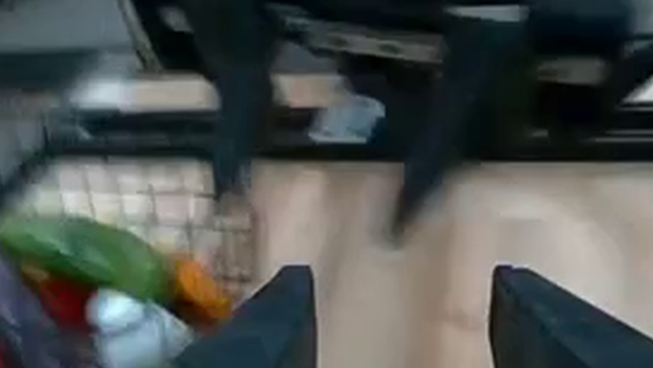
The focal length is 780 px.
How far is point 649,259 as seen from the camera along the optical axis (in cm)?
55.4

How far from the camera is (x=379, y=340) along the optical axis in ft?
1.709

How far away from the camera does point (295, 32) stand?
28.9cm

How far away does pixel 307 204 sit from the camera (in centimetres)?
66.7

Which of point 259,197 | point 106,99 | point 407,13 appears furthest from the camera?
point 106,99

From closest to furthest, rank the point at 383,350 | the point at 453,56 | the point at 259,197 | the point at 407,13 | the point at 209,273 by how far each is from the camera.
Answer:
the point at 453,56, the point at 407,13, the point at 383,350, the point at 209,273, the point at 259,197

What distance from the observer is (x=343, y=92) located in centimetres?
78.6

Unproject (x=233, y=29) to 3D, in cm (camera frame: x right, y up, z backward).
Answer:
(-3.3, 5.5, -27.3)

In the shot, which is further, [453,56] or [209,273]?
[209,273]

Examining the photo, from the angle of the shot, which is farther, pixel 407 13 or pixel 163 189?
pixel 163 189

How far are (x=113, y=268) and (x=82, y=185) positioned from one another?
238 mm

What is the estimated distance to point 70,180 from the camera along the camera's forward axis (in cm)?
75.2

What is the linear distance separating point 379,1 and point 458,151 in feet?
0.216

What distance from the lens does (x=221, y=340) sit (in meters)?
0.081

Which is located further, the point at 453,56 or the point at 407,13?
the point at 407,13

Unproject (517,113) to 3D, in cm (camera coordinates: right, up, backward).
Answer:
(6.7, 2.5, -27.0)

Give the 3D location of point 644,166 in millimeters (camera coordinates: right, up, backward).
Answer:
(268, 15, -649)

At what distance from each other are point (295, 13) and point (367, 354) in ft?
0.946

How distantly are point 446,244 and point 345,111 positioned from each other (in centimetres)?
20.8

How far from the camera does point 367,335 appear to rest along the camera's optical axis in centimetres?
52.7

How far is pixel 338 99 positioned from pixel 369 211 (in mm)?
167

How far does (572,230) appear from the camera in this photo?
59.2cm

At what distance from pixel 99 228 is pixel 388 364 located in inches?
8.91
